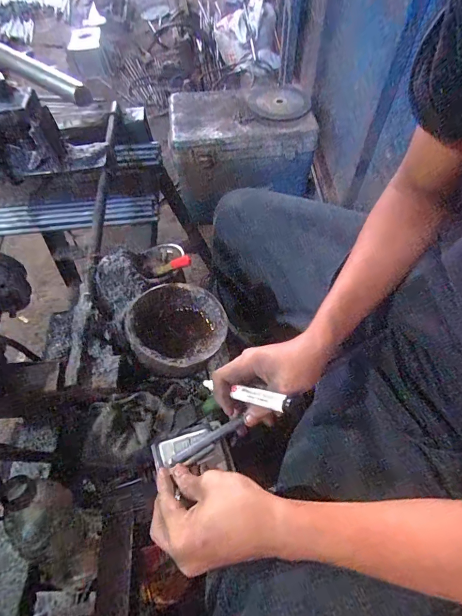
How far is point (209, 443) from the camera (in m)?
0.383
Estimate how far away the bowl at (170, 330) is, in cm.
46.1
